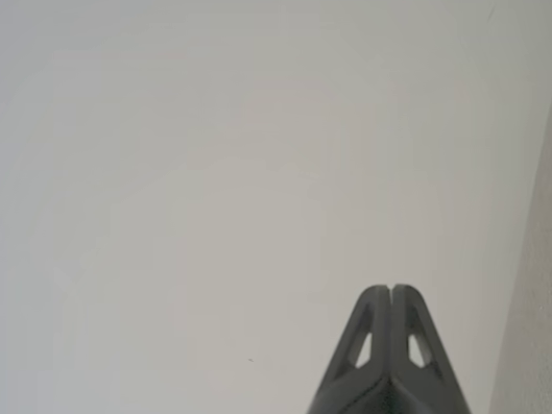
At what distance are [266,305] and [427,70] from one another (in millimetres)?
345

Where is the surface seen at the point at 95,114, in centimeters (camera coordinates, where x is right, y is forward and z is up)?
(-19.0, 60.5, 10.0)

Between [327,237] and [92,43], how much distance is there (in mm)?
321

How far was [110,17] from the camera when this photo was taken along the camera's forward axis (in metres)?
0.559

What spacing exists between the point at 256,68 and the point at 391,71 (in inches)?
5.69

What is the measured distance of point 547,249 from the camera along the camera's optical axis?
327 millimetres

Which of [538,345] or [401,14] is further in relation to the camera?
[401,14]

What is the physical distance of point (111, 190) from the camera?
0.638 meters

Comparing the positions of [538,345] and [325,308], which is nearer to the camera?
[538,345]

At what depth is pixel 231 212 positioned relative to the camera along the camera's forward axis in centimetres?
62.5

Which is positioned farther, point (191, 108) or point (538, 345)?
point (191, 108)

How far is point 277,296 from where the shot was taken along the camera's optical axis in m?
0.655

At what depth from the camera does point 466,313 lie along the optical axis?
25.98 inches

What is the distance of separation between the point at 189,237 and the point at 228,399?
25.2 centimetres

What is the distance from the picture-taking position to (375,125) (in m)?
0.567

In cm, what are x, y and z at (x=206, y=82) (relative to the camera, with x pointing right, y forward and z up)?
(-7.2, 57.5, 13.2)

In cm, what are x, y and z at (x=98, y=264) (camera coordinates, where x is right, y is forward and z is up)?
(-21.0, 67.9, -7.0)

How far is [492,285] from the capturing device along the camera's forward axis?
65.7 cm

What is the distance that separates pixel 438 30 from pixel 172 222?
37.4cm

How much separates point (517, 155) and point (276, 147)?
0.288 meters

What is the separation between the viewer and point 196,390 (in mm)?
745
